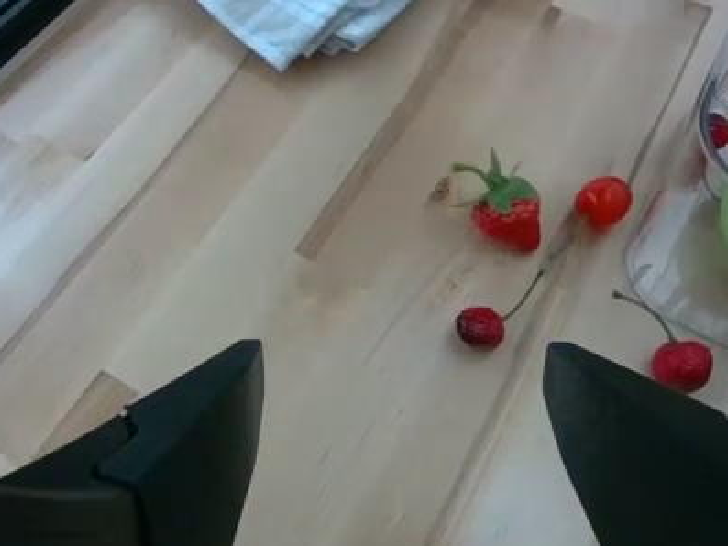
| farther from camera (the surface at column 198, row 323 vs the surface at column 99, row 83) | the surface at column 99, row 83 |
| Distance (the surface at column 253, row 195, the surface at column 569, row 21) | 220 mm |
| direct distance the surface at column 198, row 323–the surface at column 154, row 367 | 28 mm |
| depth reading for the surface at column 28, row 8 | 363 mm |
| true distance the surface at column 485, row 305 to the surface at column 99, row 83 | 260 mm |
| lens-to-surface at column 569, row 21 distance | 359 mm |
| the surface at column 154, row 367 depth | 275 mm |
